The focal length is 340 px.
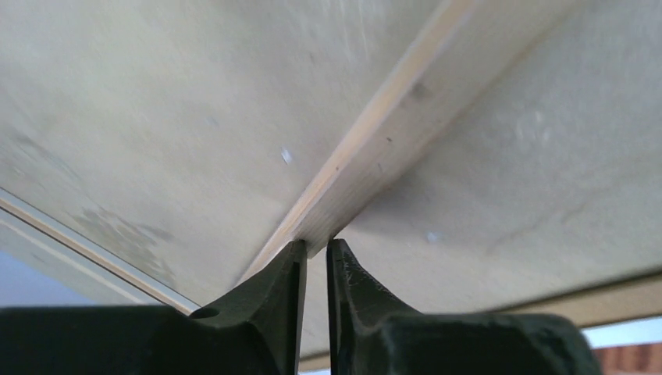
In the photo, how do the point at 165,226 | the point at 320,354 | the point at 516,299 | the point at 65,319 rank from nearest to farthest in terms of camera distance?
the point at 65,319 < the point at 516,299 < the point at 165,226 < the point at 320,354

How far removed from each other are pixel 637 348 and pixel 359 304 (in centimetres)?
13.9

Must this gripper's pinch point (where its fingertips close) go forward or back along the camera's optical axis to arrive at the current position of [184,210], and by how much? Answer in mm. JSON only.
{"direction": "forward", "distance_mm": 55}

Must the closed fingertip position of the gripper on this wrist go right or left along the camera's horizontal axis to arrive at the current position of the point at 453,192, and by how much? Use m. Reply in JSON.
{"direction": "right", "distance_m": 0.051}

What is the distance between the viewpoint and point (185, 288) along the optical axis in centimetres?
29.4

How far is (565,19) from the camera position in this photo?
0.079 m

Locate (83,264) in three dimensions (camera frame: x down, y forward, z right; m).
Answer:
(0.079, 0.356, -0.271)

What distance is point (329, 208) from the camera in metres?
0.145

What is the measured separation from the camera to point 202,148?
15.8cm

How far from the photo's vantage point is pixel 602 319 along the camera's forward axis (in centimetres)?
13.6

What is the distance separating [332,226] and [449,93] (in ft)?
0.255

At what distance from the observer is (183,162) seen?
0.171 m

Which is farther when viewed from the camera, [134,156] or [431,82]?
[134,156]

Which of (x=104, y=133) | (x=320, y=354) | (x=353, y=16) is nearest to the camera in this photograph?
(x=353, y=16)

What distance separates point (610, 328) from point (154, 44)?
0.702 feet

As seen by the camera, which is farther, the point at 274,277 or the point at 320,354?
the point at 320,354

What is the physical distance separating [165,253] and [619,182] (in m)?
0.273

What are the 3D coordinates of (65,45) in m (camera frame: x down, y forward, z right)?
(-0.064, 0.146, -0.119)

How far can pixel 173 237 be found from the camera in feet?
0.769

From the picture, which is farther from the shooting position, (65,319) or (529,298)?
(529,298)

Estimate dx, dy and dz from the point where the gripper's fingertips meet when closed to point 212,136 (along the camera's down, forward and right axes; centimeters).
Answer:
(-4.9, 0.2, -4.8)

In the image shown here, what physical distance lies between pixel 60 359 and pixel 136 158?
180 mm

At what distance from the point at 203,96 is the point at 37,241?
365 millimetres

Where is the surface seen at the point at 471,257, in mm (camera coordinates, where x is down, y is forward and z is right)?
(28, 143, 58)

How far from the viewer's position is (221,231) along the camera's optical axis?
20.4cm

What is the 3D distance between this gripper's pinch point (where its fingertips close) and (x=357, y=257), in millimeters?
31

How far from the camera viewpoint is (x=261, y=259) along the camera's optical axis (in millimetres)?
209
